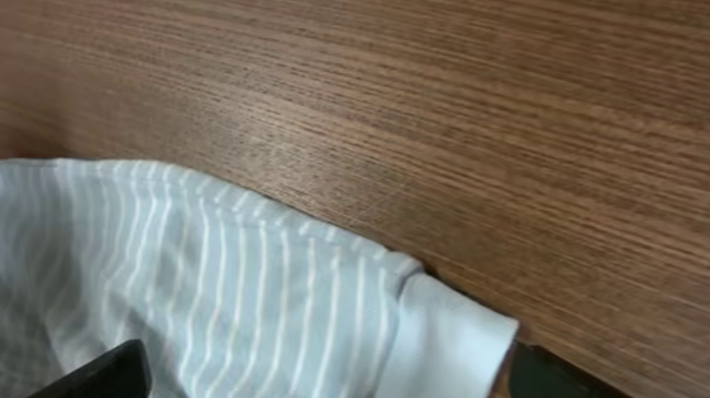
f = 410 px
### does the striped cloth seen at (315, 345) fall within 30 mm of gripper tips
Nope

